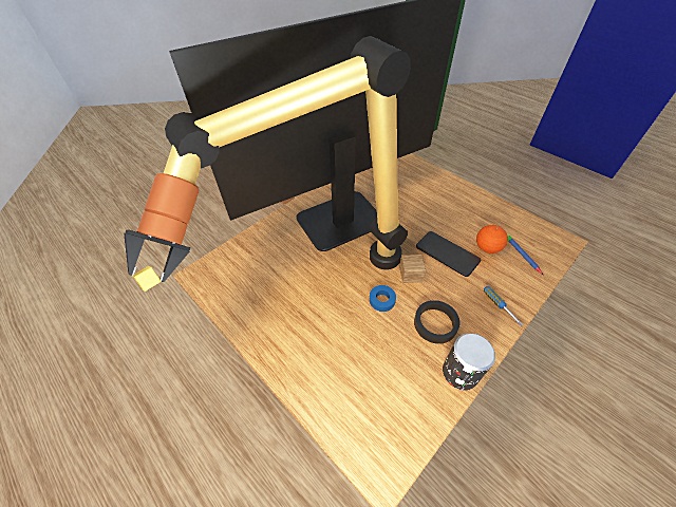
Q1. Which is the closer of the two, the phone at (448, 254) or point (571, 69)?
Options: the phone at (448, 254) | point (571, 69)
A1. the phone at (448, 254)

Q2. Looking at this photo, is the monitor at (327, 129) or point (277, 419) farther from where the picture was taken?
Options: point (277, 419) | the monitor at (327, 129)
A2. point (277, 419)

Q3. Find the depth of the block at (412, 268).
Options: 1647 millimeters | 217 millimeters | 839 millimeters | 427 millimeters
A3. 839 millimeters

